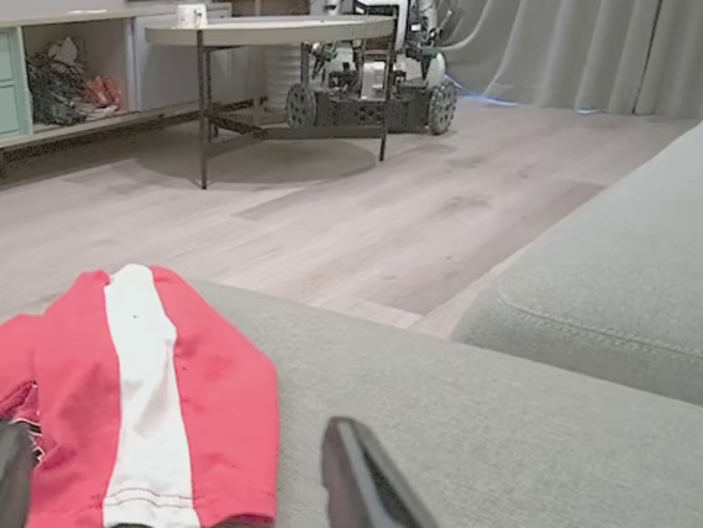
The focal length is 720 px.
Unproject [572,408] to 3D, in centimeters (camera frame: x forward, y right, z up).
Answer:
(40.9, 11.0, -7.6)

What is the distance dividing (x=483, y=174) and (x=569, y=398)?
6.612 ft

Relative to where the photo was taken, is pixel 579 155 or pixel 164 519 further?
pixel 579 155

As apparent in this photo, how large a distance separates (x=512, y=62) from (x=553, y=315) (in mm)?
3163

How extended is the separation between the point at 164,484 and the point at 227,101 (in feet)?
10.297

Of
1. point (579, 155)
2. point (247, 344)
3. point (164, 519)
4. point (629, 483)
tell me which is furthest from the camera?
point (579, 155)

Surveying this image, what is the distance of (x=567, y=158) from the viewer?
261.3cm

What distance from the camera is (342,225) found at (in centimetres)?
191.6

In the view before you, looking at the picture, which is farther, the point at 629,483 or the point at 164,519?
the point at 629,483

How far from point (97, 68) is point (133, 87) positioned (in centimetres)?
18.2

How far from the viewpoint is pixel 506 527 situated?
0.310 meters

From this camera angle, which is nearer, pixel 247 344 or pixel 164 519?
pixel 164 519

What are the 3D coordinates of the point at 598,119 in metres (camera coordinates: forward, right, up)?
(3.259, 0.941, 0.559)

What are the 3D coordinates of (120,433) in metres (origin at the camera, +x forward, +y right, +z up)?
(0.316, -0.103, -0.078)

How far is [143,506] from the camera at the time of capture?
0.282 m

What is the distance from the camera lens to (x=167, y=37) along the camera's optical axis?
85.57 inches

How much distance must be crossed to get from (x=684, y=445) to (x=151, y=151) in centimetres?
257.8

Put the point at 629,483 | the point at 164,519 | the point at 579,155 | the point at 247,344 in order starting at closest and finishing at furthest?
the point at 164,519 < the point at 629,483 < the point at 247,344 < the point at 579,155

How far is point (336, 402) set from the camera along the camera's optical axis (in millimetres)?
395

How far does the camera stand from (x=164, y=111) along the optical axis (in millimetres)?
2681

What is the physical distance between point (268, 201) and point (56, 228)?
611 millimetres

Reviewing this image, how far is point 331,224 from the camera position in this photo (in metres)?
1.917

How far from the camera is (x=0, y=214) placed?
1.989 m
